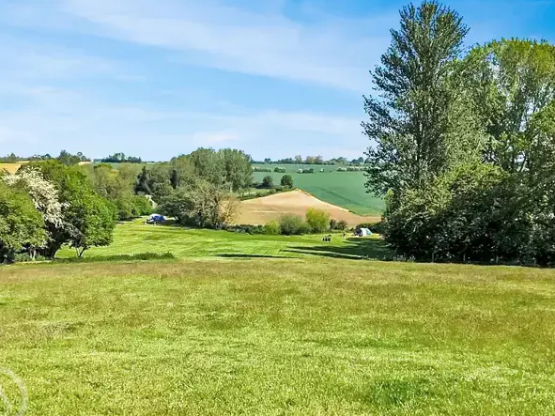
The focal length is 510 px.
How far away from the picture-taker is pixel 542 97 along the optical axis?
188ft

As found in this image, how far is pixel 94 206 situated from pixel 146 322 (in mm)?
63157

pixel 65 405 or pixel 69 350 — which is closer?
pixel 65 405

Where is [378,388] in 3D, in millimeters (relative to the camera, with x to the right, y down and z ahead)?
(2160, 3840, 10798)

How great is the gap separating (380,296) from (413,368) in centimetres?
1069

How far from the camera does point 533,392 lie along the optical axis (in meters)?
10.3

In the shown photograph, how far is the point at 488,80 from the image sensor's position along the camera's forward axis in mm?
58468

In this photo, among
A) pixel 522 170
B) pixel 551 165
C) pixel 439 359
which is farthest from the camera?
pixel 522 170

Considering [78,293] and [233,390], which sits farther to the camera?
[78,293]

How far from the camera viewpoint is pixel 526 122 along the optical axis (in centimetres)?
5832

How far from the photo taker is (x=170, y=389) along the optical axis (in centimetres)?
1118

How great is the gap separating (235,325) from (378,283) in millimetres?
11010

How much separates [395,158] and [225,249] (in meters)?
31.4

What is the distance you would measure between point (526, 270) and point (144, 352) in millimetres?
26027

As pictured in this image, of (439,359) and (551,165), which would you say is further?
(551,165)

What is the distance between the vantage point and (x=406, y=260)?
171 feet

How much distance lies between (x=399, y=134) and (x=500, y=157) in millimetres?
13848

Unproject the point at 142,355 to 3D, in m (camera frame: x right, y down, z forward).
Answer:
(-3.73, 4.07, 14.13)

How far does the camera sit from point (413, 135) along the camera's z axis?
52.5m

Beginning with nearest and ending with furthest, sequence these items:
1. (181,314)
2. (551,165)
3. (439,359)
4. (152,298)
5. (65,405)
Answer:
(65,405) → (439,359) → (181,314) → (152,298) → (551,165)

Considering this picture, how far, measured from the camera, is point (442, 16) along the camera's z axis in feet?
171

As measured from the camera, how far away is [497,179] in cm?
4911

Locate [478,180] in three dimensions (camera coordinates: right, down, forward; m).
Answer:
(19.72, -2.66, 49.85)
